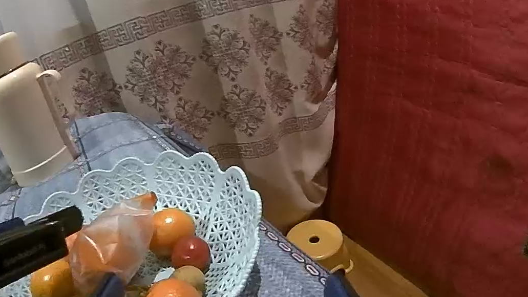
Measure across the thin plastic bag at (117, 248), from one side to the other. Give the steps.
Real span ≈ 5.2 cm
Edge pixels: (103, 211), (130, 279)
Apparent span = √((130 - 103)² + (279 - 211)²) = 73 px
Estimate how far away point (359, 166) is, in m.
0.977
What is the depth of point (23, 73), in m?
0.384
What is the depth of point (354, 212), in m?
1.058
